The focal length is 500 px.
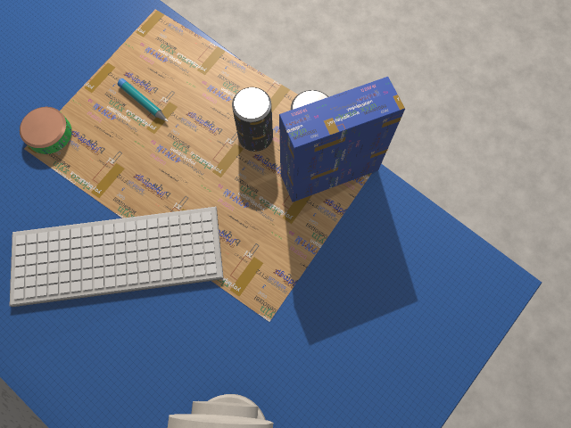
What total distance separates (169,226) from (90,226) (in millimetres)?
139

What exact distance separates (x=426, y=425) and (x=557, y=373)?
3.319 ft

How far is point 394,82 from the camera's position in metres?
1.903

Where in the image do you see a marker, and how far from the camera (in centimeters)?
(141,99), 96.0 centimeters

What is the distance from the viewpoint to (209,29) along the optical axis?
198.0 centimetres

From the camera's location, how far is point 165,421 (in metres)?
0.796

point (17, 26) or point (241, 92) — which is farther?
point (17, 26)

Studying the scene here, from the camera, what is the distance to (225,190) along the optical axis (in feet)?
3.014

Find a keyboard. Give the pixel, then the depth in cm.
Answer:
[115, 256], 86.5 cm

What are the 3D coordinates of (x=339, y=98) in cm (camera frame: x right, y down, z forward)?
(7.8, -16.6, 72.5)

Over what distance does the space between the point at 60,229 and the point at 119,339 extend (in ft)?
0.726

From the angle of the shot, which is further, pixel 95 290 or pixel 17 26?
pixel 17 26

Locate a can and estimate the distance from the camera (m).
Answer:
[45, 130], 0.919 m

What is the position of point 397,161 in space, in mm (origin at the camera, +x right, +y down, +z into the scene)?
(400, -187, 1799)

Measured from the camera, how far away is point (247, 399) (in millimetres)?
787

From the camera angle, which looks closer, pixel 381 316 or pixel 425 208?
pixel 381 316

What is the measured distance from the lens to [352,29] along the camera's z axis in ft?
6.493

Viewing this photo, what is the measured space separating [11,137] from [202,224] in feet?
1.356

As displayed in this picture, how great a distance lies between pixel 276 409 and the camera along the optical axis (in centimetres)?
80.1

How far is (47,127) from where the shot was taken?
92.1 centimetres
